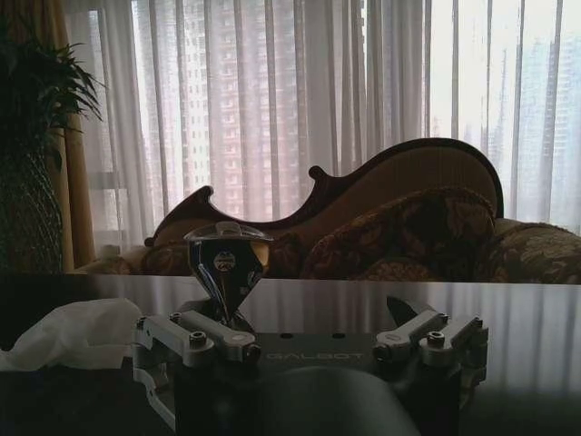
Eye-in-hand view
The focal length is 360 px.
Which lies at a shorter distance from the camera: the tissue wad at pixel column 77, row 333 or the spot at column 536, row 101? the tissue wad at pixel column 77, row 333
Say how far the spot at column 96, row 62 is from the tissue wad at pixel column 77, row 333. Roughly is fine. Write numbers in words. two hundred seventy-one centimetres
the camera and the spot at column 96, row 62 less than 500 centimetres apart? Answer yes or no. yes
Find the depth of the spot at column 101, row 125. Roughly is fine. Write numbers in words. two hundred forty-five centimetres
Is the spot at column 149, row 116 less than 100 centimetres out from the lens? Answer yes or no. no
The spot at column 101, row 125 and the spot at column 158, row 182: distance? Roughly is fine. Write numbers in words. fifty-seven centimetres
Depth reading at the spot at column 272, row 134? Roughly is fine. Write numbers in words. two hundred twenty-five centimetres
